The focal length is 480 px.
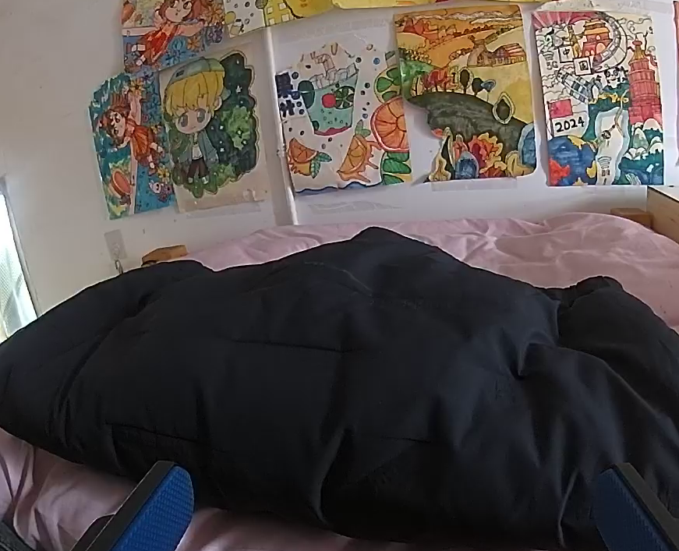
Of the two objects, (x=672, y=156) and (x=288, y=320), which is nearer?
(x=288, y=320)

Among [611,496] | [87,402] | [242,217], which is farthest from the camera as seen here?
[242,217]

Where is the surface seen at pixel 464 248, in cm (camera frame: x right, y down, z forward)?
(21.2, -4.9, 80.1)

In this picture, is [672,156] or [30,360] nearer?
[30,360]

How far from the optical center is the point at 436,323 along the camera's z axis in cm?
25.3

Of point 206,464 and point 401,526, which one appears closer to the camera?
point 401,526

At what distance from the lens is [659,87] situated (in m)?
0.733

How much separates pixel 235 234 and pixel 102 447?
0.887 metres

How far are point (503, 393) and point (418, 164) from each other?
77.7 centimetres

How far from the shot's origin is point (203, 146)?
104.4 cm

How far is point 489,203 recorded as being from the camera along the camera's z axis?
92.2cm

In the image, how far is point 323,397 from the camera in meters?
0.216

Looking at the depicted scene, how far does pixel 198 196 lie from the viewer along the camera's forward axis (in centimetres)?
108.7

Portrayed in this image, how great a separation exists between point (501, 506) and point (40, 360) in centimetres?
30.8

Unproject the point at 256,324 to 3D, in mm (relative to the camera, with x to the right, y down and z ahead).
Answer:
(-46, 27, 263)

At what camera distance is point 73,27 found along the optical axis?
1.032m

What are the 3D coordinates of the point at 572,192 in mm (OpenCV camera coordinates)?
(455, -174, 863)

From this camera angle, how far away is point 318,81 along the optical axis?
932 mm

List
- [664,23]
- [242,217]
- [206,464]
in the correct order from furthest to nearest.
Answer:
[242,217]
[664,23]
[206,464]

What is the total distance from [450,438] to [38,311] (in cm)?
162.8

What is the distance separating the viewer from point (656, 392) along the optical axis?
0.202m

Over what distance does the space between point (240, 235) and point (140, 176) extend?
0.316 meters

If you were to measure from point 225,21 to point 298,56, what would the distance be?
191 mm
